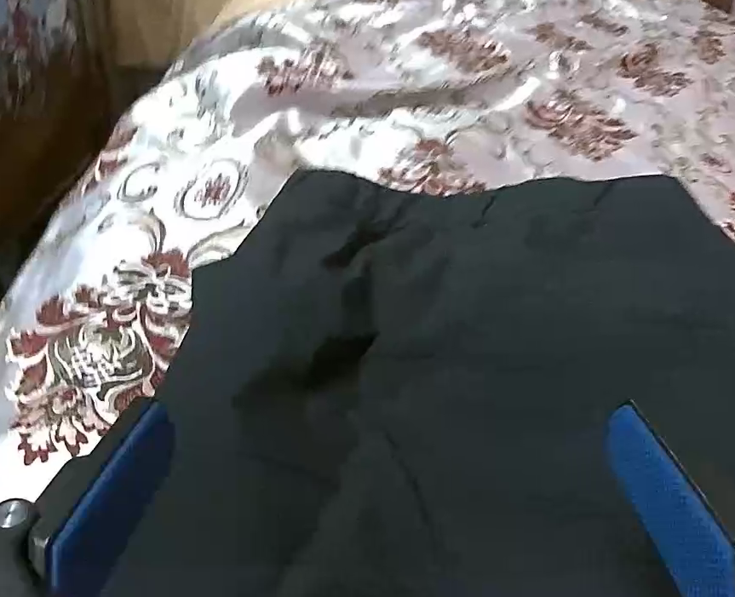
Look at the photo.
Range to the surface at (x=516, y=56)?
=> 0.732 m.
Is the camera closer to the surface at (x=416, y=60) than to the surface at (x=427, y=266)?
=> No.
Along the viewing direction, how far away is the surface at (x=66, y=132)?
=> 0.971 m.
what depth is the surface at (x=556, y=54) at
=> 0.724 m.
